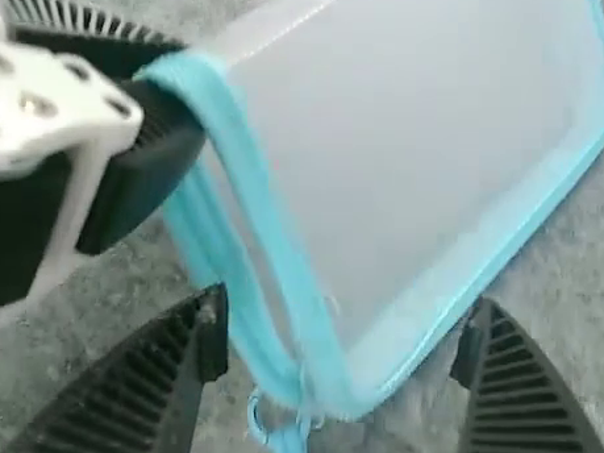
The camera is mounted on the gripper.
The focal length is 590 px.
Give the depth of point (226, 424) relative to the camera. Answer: 0.208 metres
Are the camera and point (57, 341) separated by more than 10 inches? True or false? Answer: false
